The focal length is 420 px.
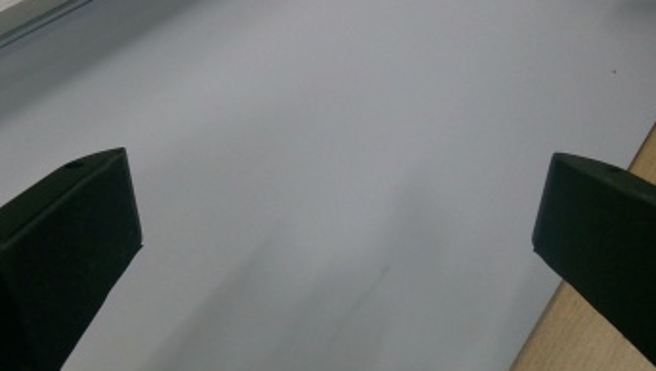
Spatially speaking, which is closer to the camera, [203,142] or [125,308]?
[125,308]

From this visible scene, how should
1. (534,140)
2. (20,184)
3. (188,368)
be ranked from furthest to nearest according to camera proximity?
(534,140)
(20,184)
(188,368)

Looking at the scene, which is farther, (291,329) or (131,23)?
(131,23)

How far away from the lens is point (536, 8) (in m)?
0.217

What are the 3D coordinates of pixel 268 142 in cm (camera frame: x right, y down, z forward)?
(-2.3, -1.7, 16.2)

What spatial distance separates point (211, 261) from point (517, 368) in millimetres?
99

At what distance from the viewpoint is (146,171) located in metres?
0.152

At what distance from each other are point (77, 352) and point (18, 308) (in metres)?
0.072

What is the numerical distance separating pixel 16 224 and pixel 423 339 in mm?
108

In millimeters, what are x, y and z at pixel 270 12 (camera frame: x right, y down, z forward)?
(-29, -87, 204)

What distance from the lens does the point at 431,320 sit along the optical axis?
0.130 metres

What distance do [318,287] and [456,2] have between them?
16.7 centimetres

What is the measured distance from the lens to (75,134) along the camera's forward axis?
158 millimetres

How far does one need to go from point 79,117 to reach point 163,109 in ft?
0.110

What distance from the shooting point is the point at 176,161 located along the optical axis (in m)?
0.155

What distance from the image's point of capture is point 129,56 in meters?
0.182

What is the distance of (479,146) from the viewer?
0.548 ft

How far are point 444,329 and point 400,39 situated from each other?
5.27 inches

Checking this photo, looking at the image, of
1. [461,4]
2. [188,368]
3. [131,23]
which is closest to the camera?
[188,368]

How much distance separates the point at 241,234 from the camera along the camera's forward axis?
0.462 feet

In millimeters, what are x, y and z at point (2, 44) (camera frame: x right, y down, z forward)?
(-147, -64, 178)

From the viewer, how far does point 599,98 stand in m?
0.185

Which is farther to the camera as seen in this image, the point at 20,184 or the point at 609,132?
the point at 609,132
